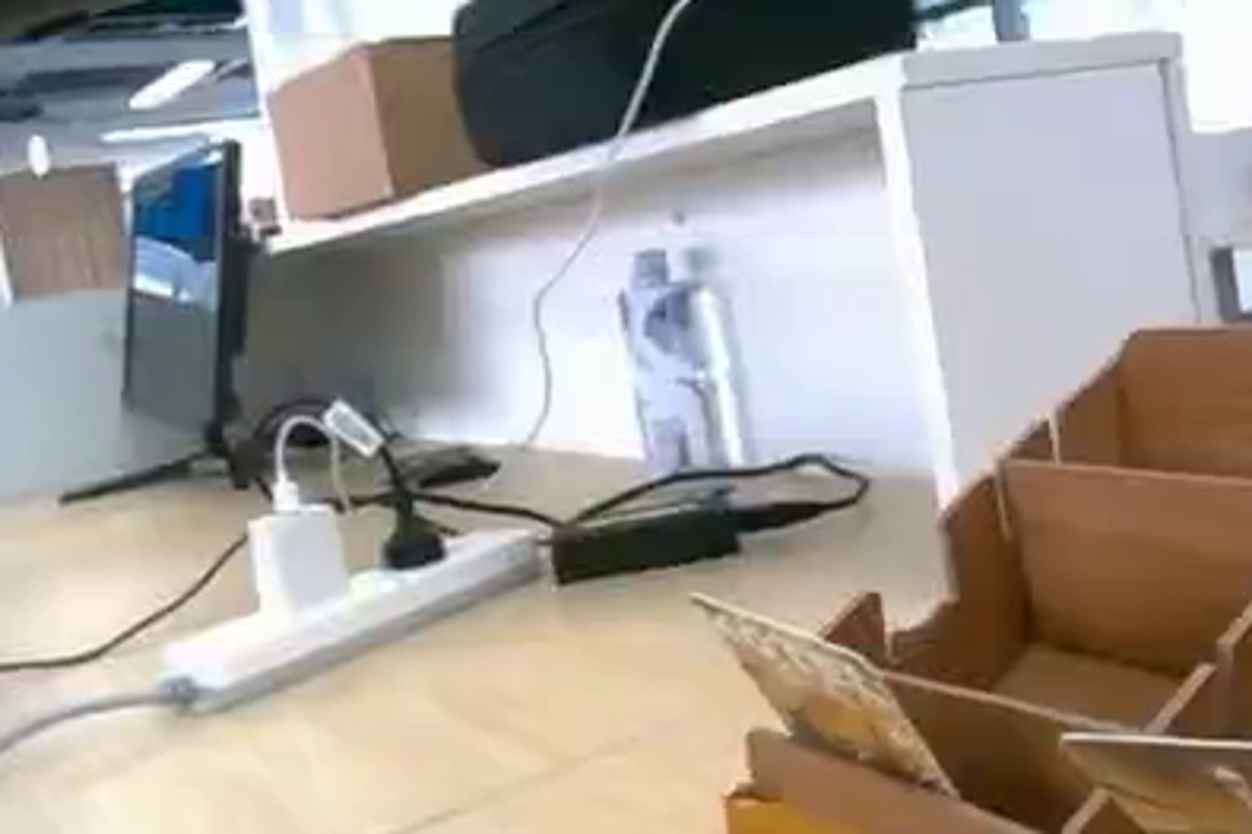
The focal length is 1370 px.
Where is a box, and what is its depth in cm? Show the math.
Position in the image: (372, 141)
Edge pixels: (348, 55), (388, 202)
Size in pixels = sqrt((388 - 348)^2 + (202 - 55)^2) = 152 px
Physical size ≈ 11.4 cm
Depth = focal length * physical size / size in pixels = 1370 * 11.4 / 152 = 102.8 cm
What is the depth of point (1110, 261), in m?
0.66
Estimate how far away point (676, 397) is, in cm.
100.5
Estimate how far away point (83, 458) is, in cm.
156.5
